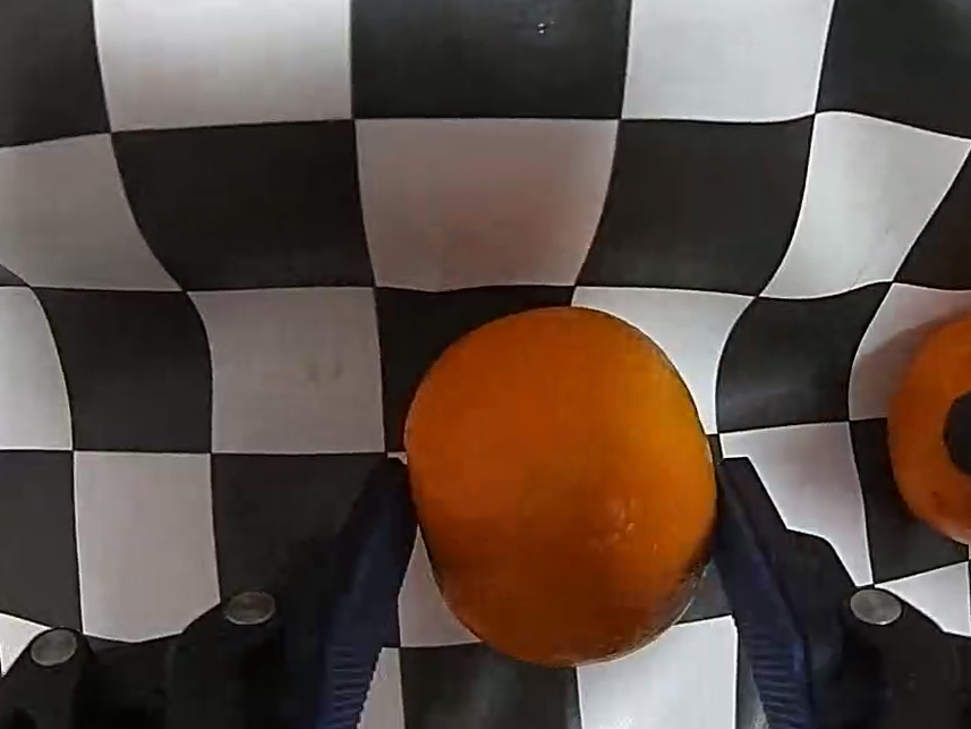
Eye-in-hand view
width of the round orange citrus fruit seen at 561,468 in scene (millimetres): 47
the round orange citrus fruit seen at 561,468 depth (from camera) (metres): 0.098
